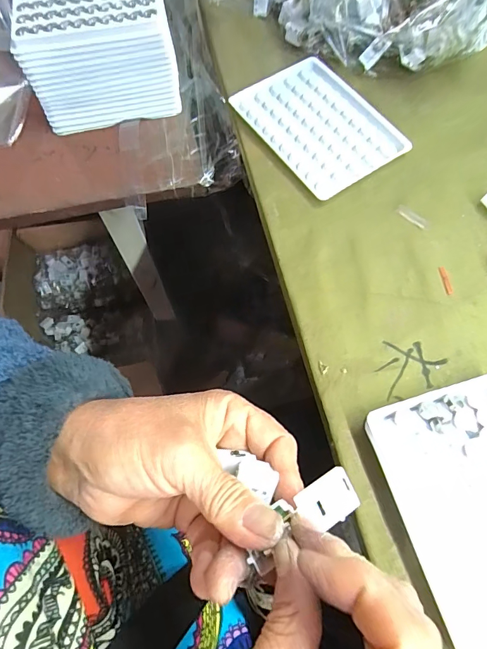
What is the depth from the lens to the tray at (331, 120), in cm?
32.9
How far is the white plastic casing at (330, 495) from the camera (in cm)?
18.1
